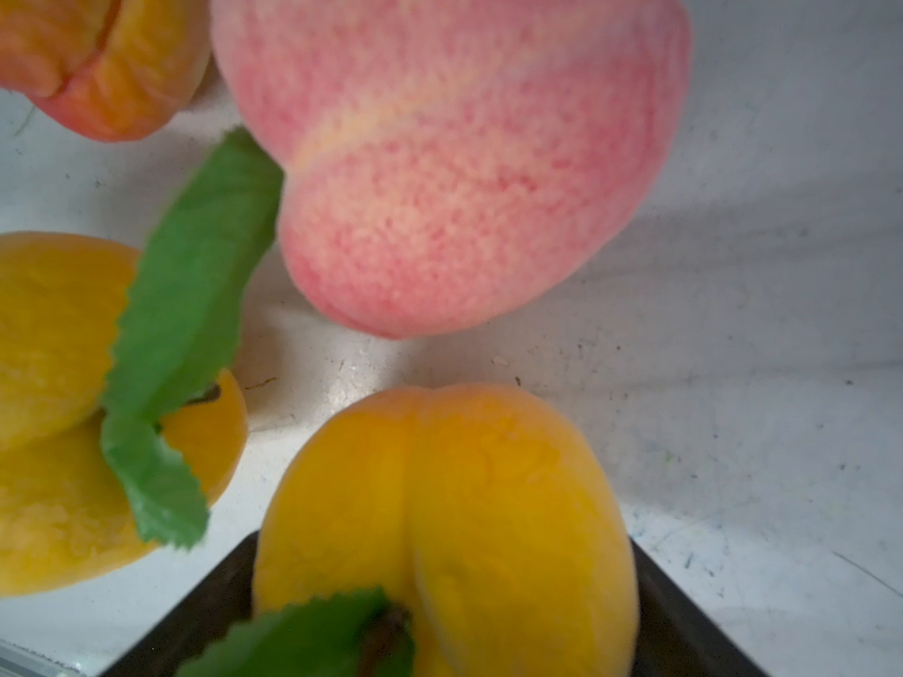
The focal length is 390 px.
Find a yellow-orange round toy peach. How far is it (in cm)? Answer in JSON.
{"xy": [443, 495], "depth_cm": 6.6}
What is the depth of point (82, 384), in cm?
8.0
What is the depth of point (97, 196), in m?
0.128
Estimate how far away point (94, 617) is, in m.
0.172
